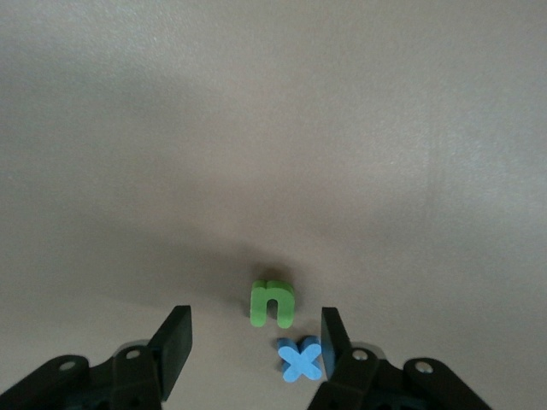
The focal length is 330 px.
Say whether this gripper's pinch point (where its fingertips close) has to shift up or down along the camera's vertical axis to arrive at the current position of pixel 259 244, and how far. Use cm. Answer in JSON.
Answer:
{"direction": "up", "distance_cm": 4.3}

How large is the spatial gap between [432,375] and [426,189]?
9.5cm

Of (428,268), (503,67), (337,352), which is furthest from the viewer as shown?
(428,268)

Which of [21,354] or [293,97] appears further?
[21,354]

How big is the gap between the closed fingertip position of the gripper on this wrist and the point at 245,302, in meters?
0.022

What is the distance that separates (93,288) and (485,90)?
22.4cm

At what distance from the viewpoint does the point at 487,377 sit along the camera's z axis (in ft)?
0.644

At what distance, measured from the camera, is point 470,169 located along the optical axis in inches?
6.52

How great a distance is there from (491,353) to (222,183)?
7.20 inches

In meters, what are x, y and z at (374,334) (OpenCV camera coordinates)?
(0.056, 0.072, 0.188)

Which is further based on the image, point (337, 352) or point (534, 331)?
point (534, 331)

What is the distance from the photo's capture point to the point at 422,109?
0.518 ft

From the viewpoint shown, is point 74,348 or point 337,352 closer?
point 337,352

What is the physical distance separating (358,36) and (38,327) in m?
0.227

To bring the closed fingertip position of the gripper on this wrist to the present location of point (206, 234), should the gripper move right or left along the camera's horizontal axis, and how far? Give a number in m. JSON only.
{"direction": "left", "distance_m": 0.026}

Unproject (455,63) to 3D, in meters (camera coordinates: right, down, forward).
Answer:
(0.084, -0.068, 0.153)

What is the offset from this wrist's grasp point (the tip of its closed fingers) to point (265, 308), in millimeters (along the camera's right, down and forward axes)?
(5, -11, 7)

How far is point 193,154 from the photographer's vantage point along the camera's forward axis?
0.162 m

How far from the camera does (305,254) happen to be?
17.6 cm

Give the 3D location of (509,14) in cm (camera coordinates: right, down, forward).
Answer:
(10.5, -8.7, 14.8)

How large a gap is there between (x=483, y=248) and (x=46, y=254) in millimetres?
233

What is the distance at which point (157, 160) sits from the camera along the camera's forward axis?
0.163 m

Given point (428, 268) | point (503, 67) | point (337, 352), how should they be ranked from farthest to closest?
point (428, 268), point (503, 67), point (337, 352)

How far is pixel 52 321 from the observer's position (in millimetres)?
184

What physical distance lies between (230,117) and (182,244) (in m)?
0.070

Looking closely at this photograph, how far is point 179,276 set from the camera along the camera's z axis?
178 millimetres

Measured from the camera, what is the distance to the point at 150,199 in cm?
16.7
